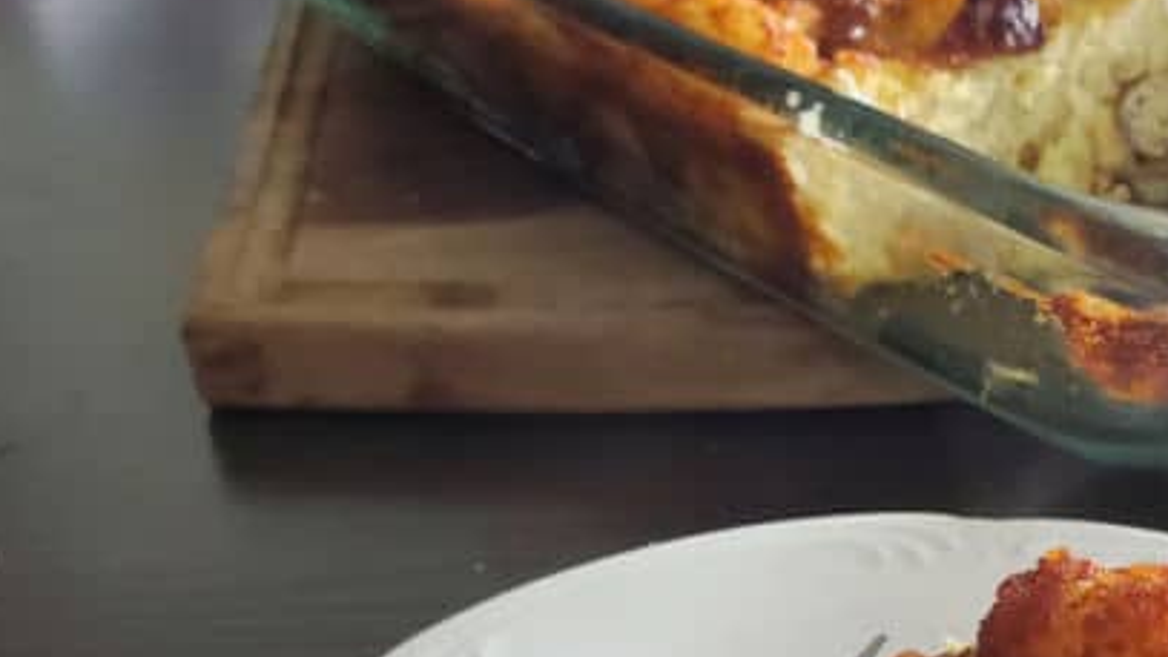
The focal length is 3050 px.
Query: Measure the straight-line distance from pixel column 1129, row 248 to the wooden cutting board at column 466, row 273.
[1] 138.7 centimeters
[2] 64.3 centimeters
[3] 29.8 centimeters
[4] 13.8 centimeters
Result: [4] 13.8 centimeters
Query: How far is pixel column 836, row 21 from me, looking through this camera?
[1] 111.2 centimeters
[2] 51.6 centimeters
Result: [2] 51.6 centimeters
Query: I want to know how far pixel column 334, row 248 is from the camera.
[1] 72.8 centimeters
[2] 50.6 centimeters
Result: [2] 50.6 centimeters
Query: How far apart, point to point, are pixel column 836, row 21 and pixel column 1054, row 368?
[1] 36.0 centimeters
[2] 18.0 centimeters
[3] 9.0 centimeters
Result: [3] 9.0 centimeters
Query: Identify whichever of the wooden cutting board at column 466, row 273 and pixel column 1129, row 248 lies farther from the camera.
[1] pixel column 1129, row 248
[2] the wooden cutting board at column 466, row 273
Result: [2] the wooden cutting board at column 466, row 273
Query: Depth to pixel column 1054, row 368, please.
[1] 27.9 centimeters
[2] 77.4 centimeters
[3] 129.0 centimeters
[4] 46.4 centimeters
Result: [4] 46.4 centimeters
